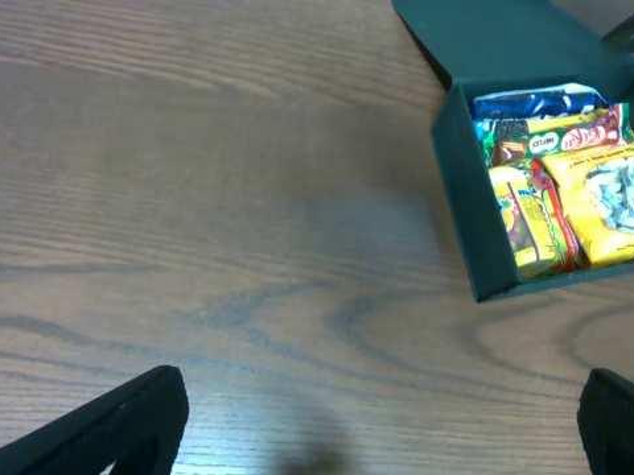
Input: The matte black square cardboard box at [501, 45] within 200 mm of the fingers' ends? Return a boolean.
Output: False
